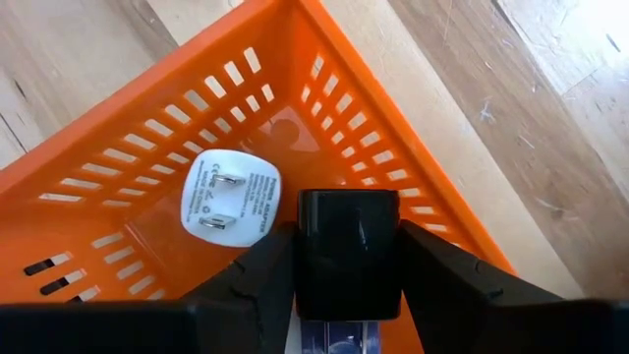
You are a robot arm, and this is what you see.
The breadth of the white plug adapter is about 0.030m.
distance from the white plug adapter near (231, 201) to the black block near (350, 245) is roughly 0.040m
